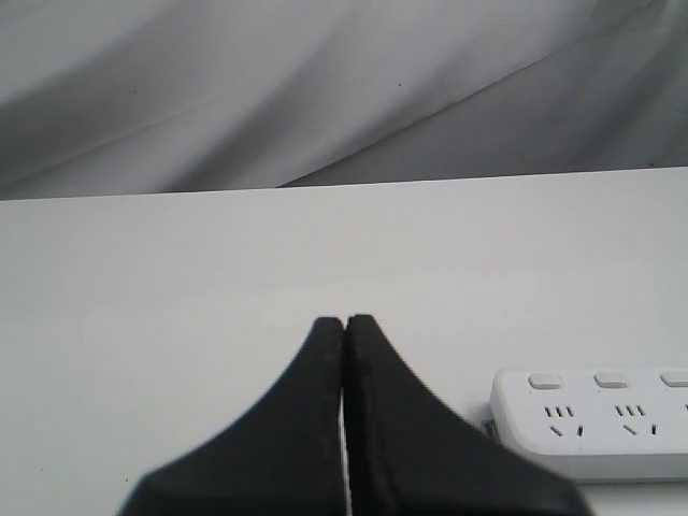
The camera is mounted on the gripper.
Between point (x=476, y=270) and point (x=237, y=327), the one more in the foreground is point (x=237, y=327).
The camera sees point (x=319, y=68) at a depth of 35.1 inches.
Looking through the camera, point (x=452, y=317) is about 17.3 inches away.
From the viewpoint of this photo, point (x=42, y=75) is 32.4 inches away.
The camera sees point (x=223, y=373) at a depth of 15.4 inches.
